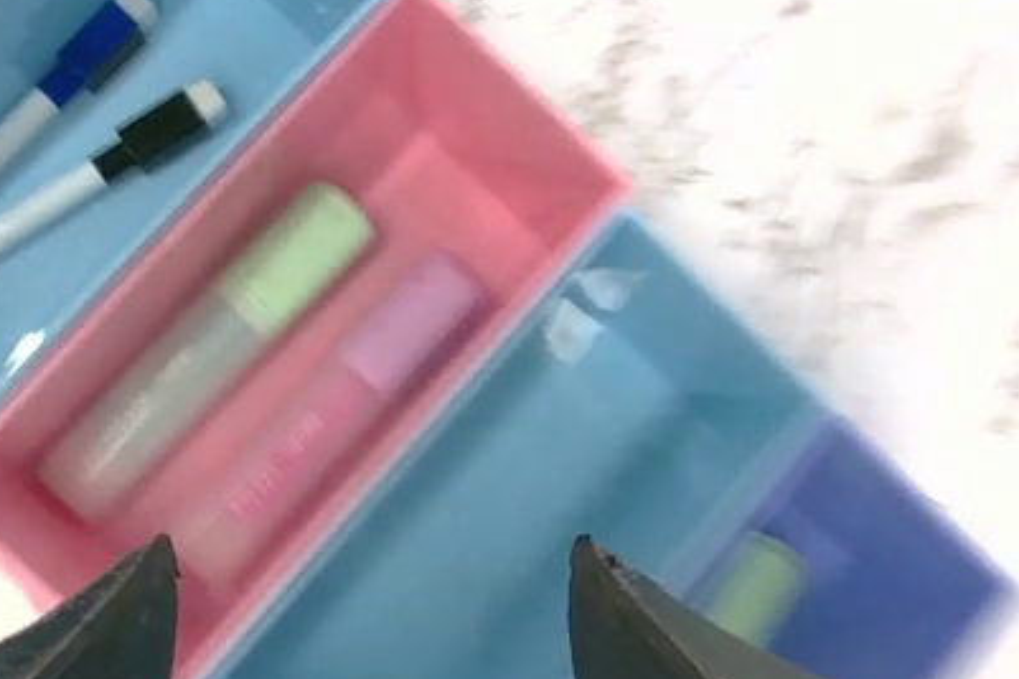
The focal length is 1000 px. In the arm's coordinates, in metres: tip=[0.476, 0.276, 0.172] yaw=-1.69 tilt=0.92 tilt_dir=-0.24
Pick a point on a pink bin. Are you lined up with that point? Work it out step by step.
Pink bin: pixel (420, 123)
Spot straight below the gripper: (318, 537)
Gap right in the picture: about 0.037 m
Gap up in the picture: about 0.121 m
Picture right, in the arm's axes = (cos(yaw), sin(yaw)) = (cos(-1.69), sin(-1.69)) = (-0.119, -0.993)
Picture up, in the arm's axes = (-sin(yaw), cos(yaw)) = (0.993, -0.119)
Move = gap right * picture right + gap up * picture up = 0.037 * (-0.119, -0.993) + 0.121 * (0.993, -0.119) = (0.116, -0.051) m
Target = tip + move = (0.476, 0.276) + (0.116, -0.051) = (0.592, 0.225) m
Distance to move = sqrt(0.116^2 + (-0.051)^2) = 0.127 m
Lined up (within 0.02 m)? 0.127 >= 0.02, so no
